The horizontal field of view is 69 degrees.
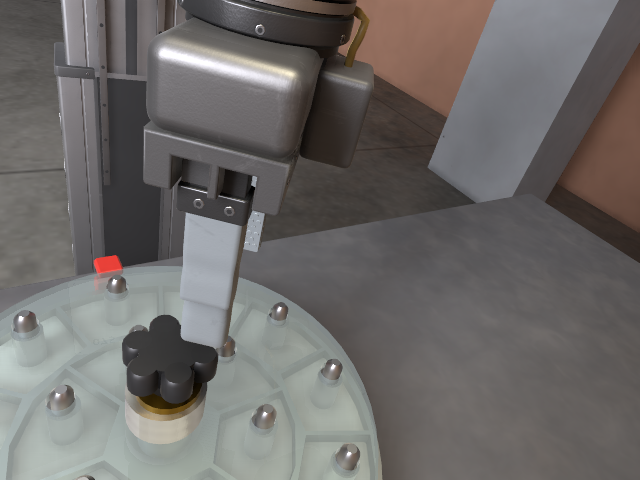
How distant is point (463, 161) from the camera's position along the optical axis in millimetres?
2811

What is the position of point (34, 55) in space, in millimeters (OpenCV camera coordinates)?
(-1889, -1221, 3051)

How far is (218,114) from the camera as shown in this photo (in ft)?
0.445

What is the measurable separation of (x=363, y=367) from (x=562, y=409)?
0.636 ft

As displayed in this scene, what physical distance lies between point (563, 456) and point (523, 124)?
2388 mm

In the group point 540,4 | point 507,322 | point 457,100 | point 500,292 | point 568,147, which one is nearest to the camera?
point 507,322

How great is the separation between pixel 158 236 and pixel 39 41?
10.532 ft

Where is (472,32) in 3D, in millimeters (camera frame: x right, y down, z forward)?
(1236, -1682, 3738)

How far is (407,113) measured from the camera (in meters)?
3.906

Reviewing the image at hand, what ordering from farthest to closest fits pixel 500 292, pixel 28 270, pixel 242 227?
pixel 28 270, pixel 500 292, pixel 242 227

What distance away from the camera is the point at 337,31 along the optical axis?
15.6 centimetres

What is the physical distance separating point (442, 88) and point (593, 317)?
3.852 m

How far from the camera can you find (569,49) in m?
2.213

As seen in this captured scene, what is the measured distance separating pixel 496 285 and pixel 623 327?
16.0cm

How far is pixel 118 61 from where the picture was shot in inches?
27.96

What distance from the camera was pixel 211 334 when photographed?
204 mm

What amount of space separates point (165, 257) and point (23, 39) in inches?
126.71

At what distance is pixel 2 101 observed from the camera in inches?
96.19

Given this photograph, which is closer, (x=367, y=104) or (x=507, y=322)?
(x=367, y=104)

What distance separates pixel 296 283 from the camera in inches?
19.32

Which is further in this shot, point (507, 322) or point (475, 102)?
point (475, 102)

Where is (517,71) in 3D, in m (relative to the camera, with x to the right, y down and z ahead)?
(1.046, -0.892, 2.442)

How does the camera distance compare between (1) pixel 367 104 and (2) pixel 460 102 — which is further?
(2) pixel 460 102
